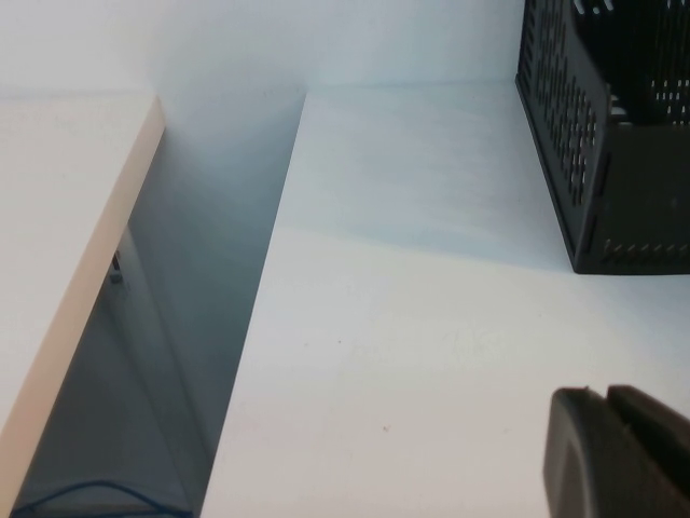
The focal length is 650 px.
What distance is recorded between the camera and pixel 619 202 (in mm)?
370

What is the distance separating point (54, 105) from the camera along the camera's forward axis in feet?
2.048

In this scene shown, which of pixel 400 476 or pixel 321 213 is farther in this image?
pixel 321 213

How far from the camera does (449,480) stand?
290 mm

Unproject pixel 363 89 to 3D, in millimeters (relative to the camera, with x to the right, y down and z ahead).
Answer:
(21, -168, 613)

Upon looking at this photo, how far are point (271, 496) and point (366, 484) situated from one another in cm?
4.2

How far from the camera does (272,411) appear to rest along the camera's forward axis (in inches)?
12.78

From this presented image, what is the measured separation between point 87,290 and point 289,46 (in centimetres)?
29.0

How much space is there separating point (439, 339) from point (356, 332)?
4.6cm

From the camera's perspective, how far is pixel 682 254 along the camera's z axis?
0.387m

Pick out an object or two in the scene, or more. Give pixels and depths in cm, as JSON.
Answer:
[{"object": "stand", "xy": [604, 131], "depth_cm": 34.8}, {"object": "table", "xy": [313, 335], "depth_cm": 36.6}]

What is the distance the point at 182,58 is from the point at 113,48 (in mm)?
63

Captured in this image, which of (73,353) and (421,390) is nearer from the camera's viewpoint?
(421,390)

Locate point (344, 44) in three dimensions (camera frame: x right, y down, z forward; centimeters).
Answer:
(0.3, -20.2, 59.1)

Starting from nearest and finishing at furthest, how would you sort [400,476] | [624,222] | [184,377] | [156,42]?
[400,476], [624,222], [156,42], [184,377]

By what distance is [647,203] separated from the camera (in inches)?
14.52

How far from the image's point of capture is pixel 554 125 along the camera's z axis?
0.460 meters

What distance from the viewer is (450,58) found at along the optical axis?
23.52 inches
